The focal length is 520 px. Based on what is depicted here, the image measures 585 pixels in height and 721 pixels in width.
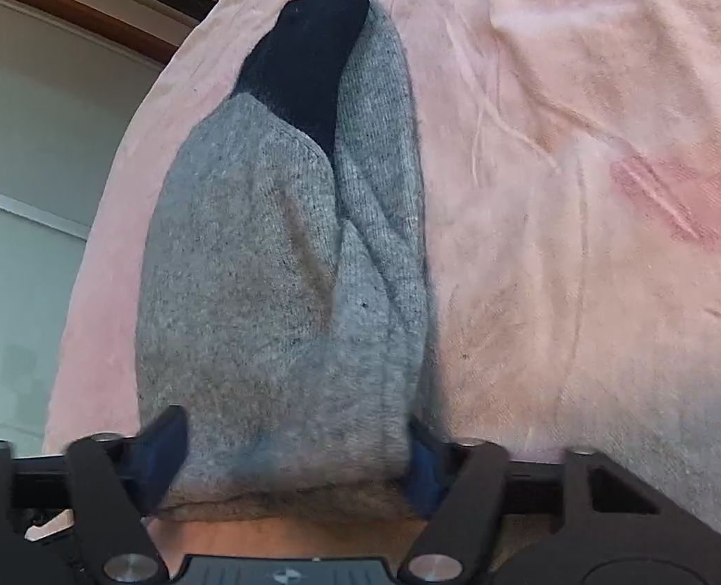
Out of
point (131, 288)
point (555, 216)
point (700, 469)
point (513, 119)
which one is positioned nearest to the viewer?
point (700, 469)

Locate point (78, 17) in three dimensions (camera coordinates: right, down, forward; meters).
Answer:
(-0.826, -0.853, 1.238)

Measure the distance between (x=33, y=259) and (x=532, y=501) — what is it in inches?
42.34

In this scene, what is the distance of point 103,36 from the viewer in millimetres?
1310

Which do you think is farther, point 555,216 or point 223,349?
point 223,349

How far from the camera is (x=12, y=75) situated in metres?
1.048

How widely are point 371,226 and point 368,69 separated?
0.090 metres

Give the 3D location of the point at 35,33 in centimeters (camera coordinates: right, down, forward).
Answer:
(-91.4, -77.0, 114.7)

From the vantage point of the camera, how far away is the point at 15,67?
106.3cm

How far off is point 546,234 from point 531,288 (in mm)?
16

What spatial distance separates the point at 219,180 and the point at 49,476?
0.173 meters

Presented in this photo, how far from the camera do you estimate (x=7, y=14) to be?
1.094m

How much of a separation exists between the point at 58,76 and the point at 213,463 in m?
1.406

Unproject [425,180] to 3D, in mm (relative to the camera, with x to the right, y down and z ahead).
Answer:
(25, -41, 189)

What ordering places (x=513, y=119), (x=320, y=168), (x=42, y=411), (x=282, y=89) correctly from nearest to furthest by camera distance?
(x=513, y=119), (x=320, y=168), (x=282, y=89), (x=42, y=411)

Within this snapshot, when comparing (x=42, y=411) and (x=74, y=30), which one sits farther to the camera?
(x=74, y=30)

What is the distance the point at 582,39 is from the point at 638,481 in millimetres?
133

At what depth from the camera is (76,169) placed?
1.078 metres

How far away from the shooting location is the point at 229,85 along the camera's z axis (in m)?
0.421

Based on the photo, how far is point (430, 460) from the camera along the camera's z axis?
10.2 cm

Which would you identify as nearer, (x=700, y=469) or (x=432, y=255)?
(x=700, y=469)

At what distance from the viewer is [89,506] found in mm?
65

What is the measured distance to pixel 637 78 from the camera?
0.409ft
